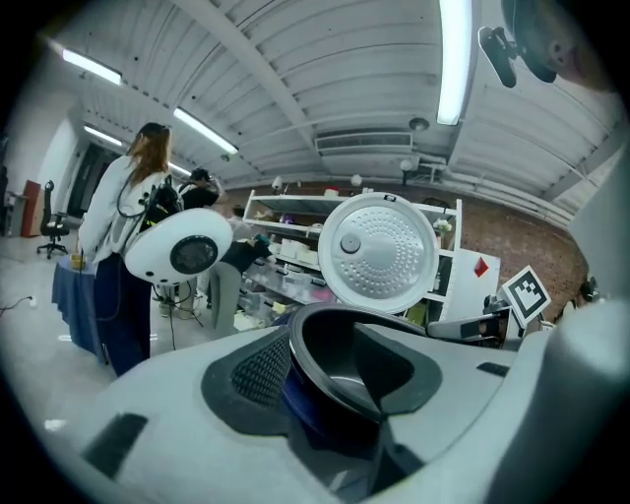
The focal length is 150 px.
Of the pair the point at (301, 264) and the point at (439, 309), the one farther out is the point at (301, 264).
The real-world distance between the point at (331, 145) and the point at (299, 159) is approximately 1.1 meters.
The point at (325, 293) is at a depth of 1.5 meters.
